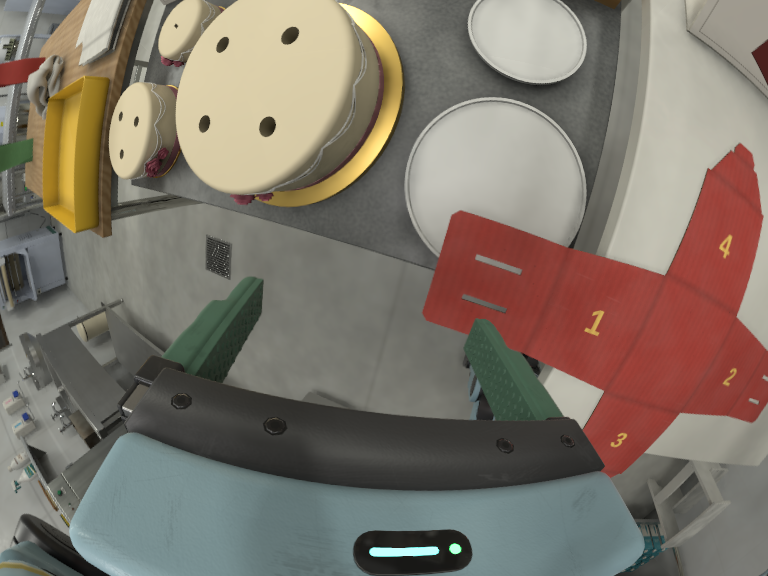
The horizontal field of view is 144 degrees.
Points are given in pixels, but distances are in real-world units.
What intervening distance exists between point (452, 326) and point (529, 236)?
0.103 m

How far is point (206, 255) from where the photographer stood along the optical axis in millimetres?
1461

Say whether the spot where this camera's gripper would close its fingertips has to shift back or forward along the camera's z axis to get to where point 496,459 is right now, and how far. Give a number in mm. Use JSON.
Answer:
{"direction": "back", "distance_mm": 96}

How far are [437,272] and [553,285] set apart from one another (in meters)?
0.101

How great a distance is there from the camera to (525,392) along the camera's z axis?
10.2cm

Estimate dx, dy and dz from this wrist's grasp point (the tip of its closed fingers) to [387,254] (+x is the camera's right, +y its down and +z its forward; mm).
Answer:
(11, -52, 190)

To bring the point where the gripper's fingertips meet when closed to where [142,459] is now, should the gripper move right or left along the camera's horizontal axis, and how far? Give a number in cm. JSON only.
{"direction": "left", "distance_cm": 3.4}

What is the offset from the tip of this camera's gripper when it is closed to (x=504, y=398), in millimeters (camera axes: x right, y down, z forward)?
(56, 30, -40)

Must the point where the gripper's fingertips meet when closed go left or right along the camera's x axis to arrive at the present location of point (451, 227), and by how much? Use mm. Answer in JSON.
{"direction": "right", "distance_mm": 62}

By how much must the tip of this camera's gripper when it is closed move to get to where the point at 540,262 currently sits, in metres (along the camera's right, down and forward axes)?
(0.135, -0.035, 0.076)

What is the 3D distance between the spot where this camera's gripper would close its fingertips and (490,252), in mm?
135

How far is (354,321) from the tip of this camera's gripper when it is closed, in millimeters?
1171

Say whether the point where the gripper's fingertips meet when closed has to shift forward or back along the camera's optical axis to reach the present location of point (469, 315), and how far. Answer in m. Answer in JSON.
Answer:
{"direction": "forward", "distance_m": 0.109}

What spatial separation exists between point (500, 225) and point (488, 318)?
0.081 m

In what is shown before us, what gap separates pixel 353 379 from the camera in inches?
55.78

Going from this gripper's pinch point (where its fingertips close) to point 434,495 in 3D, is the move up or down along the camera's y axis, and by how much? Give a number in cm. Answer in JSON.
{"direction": "down", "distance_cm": 2.3}

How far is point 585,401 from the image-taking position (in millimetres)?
252

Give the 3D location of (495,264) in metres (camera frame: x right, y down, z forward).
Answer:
(0.113, -0.024, 0.297)

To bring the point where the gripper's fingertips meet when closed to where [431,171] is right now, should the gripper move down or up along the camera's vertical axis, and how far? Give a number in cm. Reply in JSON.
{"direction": "up", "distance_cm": 13.0}

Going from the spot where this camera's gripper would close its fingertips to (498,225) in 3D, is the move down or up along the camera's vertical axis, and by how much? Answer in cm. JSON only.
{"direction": "up", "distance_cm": 6.4}
